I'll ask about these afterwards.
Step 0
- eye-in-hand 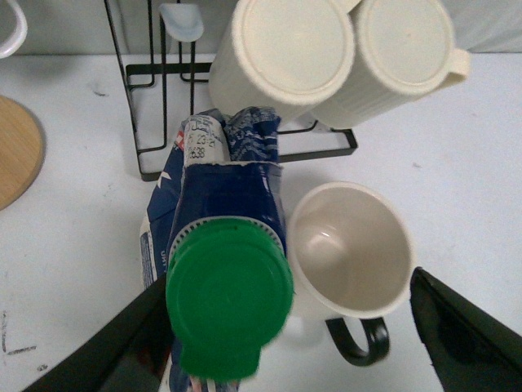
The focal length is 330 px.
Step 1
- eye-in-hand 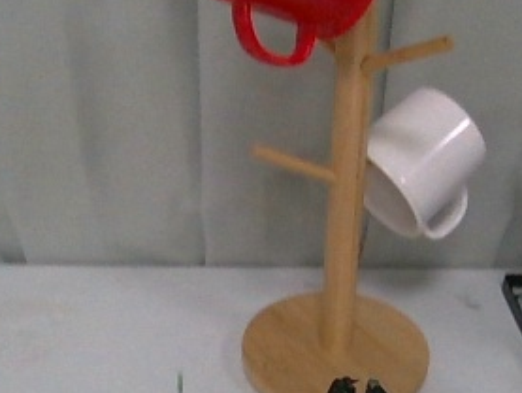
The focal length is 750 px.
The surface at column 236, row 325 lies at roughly 55.4 cm from the camera.
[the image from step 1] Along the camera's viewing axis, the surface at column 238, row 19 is 36.4 cm out.
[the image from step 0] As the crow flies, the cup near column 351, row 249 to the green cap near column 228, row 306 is 24.6 cm.
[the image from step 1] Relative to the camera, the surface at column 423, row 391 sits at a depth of 49.2 cm.
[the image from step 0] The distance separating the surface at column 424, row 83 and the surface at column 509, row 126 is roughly 32.8 cm.
